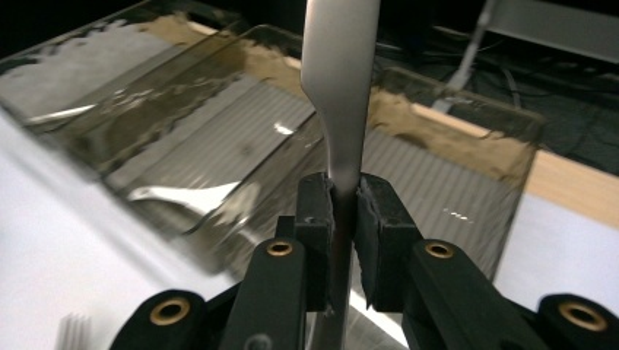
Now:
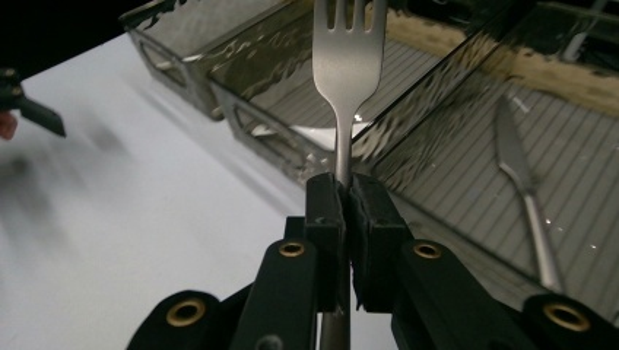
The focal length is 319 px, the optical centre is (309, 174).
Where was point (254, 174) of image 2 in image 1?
[131, 241]
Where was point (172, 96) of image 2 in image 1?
[46, 156]
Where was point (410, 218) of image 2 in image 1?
hidden
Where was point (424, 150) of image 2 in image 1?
[287, 211]
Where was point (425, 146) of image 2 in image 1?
[287, 208]
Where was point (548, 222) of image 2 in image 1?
hidden
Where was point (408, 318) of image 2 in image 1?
on the gripper
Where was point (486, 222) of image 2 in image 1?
hidden
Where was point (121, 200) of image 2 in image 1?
out of view
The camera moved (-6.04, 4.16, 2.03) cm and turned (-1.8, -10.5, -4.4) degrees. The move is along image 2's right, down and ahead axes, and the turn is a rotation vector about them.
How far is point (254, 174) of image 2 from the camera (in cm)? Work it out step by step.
Same point in image 1: (131, 241)
Lens distortion: small
Corrected for the turn = (131, 241) rotated by (1.8, 10.5, 4.4) degrees = (198, 215)
Parallax in x = 198 - 254 = -56 px
Pixels from centre = 198 - 309 = -111 px
Depth = (focal length * move right - pixels from centre * move ahead) / parallax = (319 * (-6.04) - (-111) * 2.03) / (-56) = (-1926.76 - (-225.33)) / (-56) = -1701.43 / (-56) = 30.4 cm
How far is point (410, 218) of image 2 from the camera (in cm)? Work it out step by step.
Same point in image 1: hidden, so can't triangulate
Depth ≈ 18.3 cm
